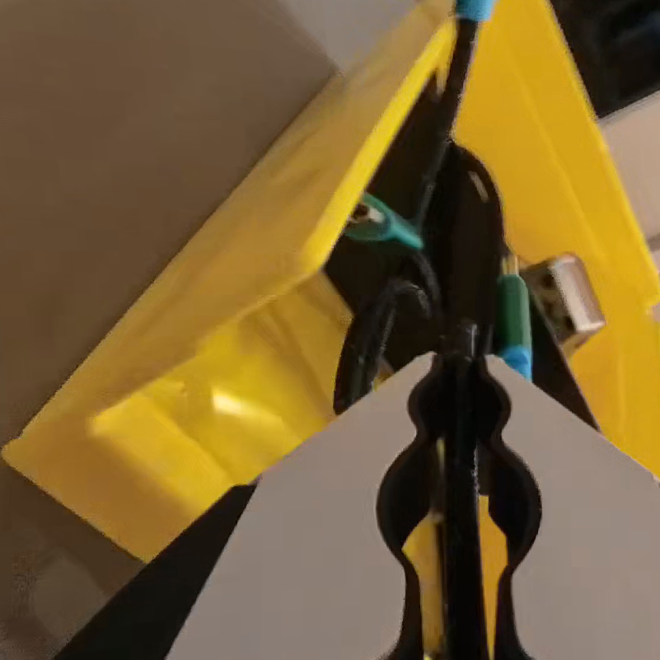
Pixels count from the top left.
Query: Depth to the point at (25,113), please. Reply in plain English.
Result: The point at (25,113) appears at a camera distance of 21.0 centimetres.
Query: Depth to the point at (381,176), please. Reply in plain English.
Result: The point at (381,176) appears at a camera distance of 23.4 centimetres.
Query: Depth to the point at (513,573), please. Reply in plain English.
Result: The point at (513,573) appears at a camera distance of 7.8 centimetres.
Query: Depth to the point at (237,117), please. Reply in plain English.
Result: The point at (237,117) appears at a camera distance of 28.3 centimetres.
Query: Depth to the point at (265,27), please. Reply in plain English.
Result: The point at (265,27) appears at a camera distance of 32.2 centimetres.
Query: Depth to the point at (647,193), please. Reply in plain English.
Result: The point at (647,193) appears at a camera distance of 413.2 centimetres.
